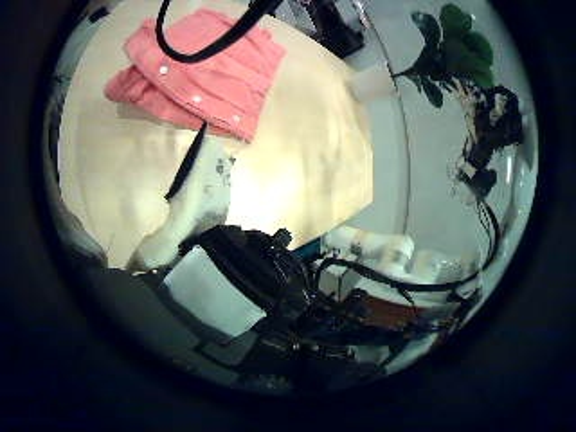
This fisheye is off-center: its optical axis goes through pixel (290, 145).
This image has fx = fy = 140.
<question>Judging by depth only, is the spot at pixel (251, 96) nearer to the viewer than the spot at pixel (346, 83)? (yes/no)</question>
<answer>yes</answer>
<question>Judging by depth only, is the spot at pixel (272, 162) nearer to the viewer than the spot at pixel (296, 144)? (yes/no)</question>
<answer>yes</answer>
<question>Judging by depth only, is the spot at pixel (332, 80) nearer to the viewer than the spot at pixel (357, 132)? (yes/no)</question>
<answer>yes</answer>
